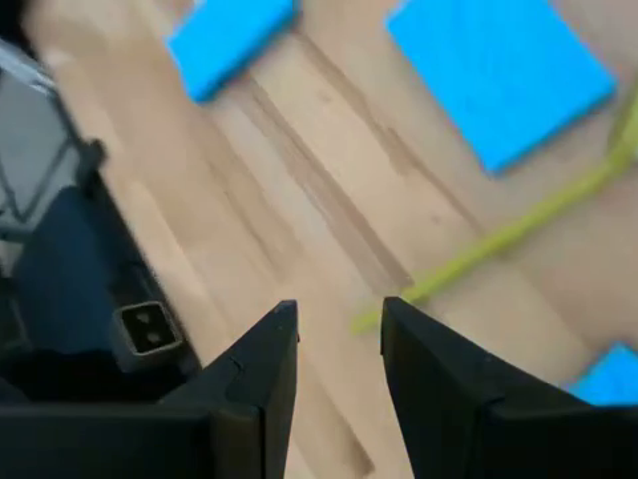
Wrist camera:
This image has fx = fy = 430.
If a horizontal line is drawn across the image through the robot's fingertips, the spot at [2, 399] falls below it.
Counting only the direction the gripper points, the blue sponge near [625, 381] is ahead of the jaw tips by 5.2 cm.
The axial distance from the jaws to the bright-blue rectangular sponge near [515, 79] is 11.7 cm.
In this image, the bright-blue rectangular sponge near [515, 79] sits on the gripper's right.
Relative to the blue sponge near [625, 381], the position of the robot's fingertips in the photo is higher.
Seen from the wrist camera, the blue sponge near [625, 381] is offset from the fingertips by 13.0 cm to the right.
